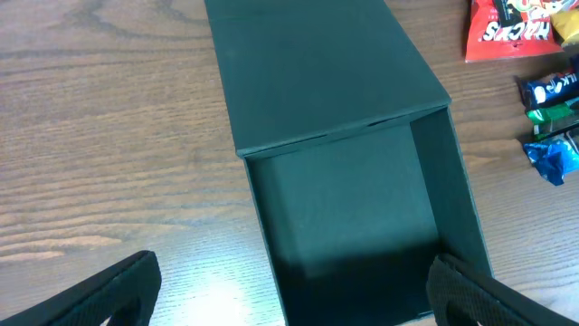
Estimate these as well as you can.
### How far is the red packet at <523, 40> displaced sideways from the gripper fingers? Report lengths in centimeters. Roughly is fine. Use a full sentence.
Lining my fingers up with the red packet at <523, 40> takes a sideways move of 28 cm to the right.

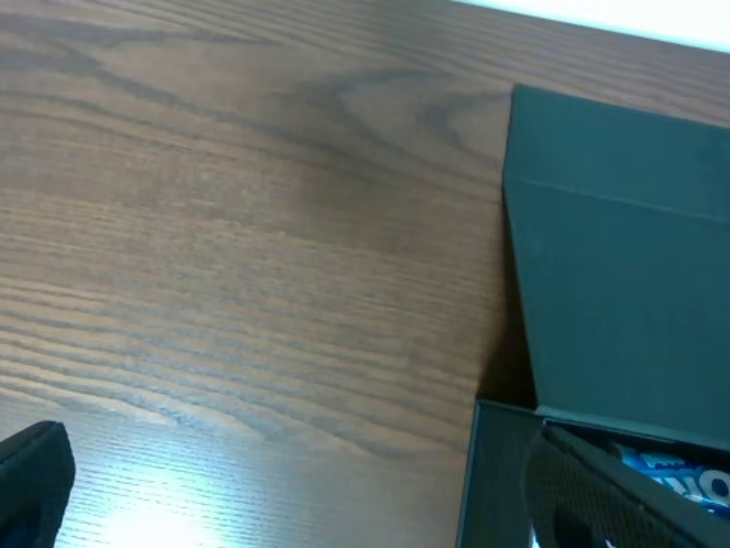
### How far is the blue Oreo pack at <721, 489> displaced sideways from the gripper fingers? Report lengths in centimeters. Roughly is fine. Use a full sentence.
Lining my fingers up with the blue Oreo pack at <721, 489> takes a sideways move of 27 cm to the right.

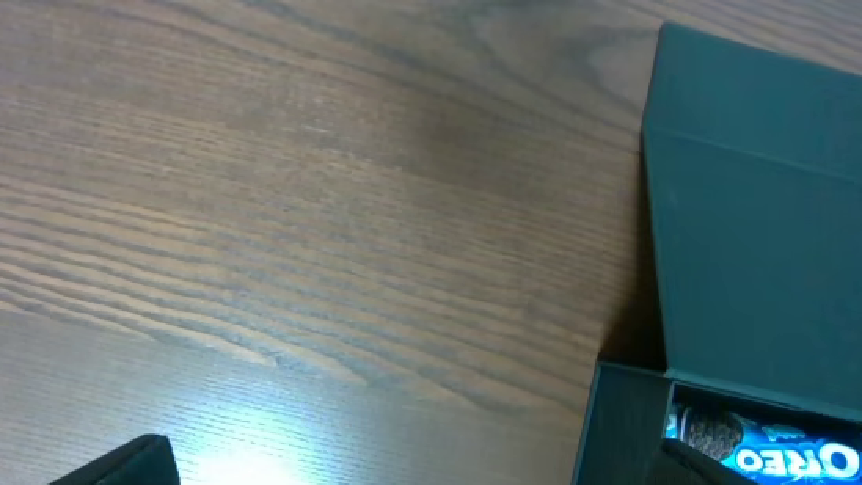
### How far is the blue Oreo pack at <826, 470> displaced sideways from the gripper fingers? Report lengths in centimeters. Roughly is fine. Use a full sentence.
Lining my fingers up with the blue Oreo pack at <826, 470> takes a sideways move of 26 cm to the right.

